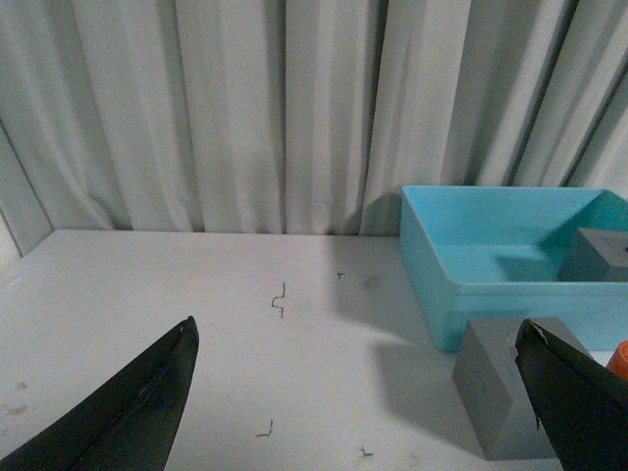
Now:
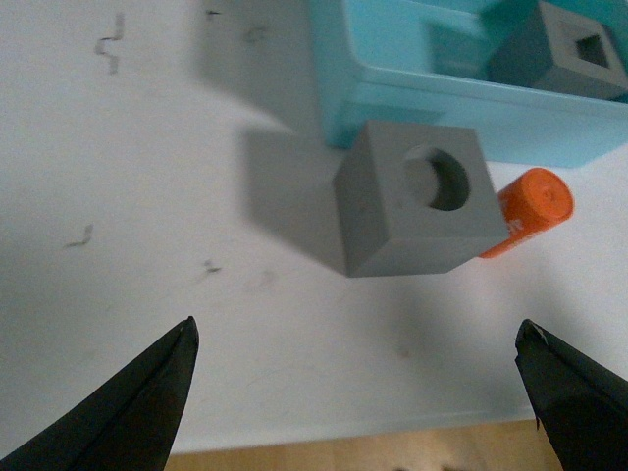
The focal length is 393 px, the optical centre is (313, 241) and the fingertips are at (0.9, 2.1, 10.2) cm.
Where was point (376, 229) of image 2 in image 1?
[499, 399]
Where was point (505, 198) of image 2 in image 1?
[612, 370]
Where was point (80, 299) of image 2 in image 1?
out of view
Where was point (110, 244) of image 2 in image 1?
[287, 435]
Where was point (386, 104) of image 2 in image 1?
[481, 309]
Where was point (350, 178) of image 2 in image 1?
[467, 369]
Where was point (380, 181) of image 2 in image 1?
[492, 359]
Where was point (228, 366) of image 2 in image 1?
out of view
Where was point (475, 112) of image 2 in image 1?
[556, 306]
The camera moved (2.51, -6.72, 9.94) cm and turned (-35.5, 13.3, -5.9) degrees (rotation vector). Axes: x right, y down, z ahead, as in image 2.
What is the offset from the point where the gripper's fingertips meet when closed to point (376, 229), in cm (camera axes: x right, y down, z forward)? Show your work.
In image 1: (499, 399)
Lens distortion: small
Corrected for the turn = (499, 399) rotated by (35.5, -13.3, 5.9) degrees = (385, 155)
Shift in y = 155 − 229 = -74 px
Pixels from centre = 155 − 241 = -86 px
Depth = (focal length × move down − pixels from centre × move ahead) / shift = (393 × (-6.72) − (-86) × 9.94) / (-74) = (-2640.96 − (-854.84)) / (-74) = -1786.12 / (-74) = 24.1 cm
Right of the camera = (x − centre x) × depth / focal length = (376 − 313) × 24.1 / 393 = 3.9 cm
Down from the camera = (y − centre y) × depth / focal length = (229 − 241) × 24.1 / 393 = -0.7 cm
From the fingertips = (right, down, depth) − fingertips = (3.9, -0.7, 24.1) − (0.9, 2.1, 10.2) = (3.0, -2.8, 13.9) cm
Is that point where the fingertips would close? no
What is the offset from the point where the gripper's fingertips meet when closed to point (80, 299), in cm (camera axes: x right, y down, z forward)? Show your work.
In image 1: out of view, so can't triangulate
Depth by eye ≈ 25.5 cm
Right of the camera ≈ -15.3 cm
Down from the camera ≈ 3.8 cm
From the fingertips = (right, down, depth) − fingertips = (-15.3, 3.8, 25.5) − (0.9, 2.1, 10.2) = (-16.2, 1.7, 15.3) cm
Is that point where the fingertips would close? no
